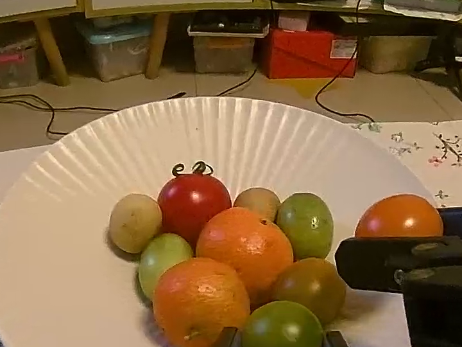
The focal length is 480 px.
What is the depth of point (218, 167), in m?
0.263
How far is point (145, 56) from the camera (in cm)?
104.3
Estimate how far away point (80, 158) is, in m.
0.231
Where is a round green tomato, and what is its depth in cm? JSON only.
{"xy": [282, 337], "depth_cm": 14.3}
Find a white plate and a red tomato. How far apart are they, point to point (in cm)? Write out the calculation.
White plate: pixel (65, 302), depth ≈ 18.0 cm
Red tomato: pixel (400, 216), depth ≈ 16.8 cm
Offset across the image ≈ 13.5 cm
Depth offset = 18.0 - 16.8 = 1.2 cm
Distance = √(offset across the image² + depth offset²) = √(13.5² + 1.2²) = 13.6 cm
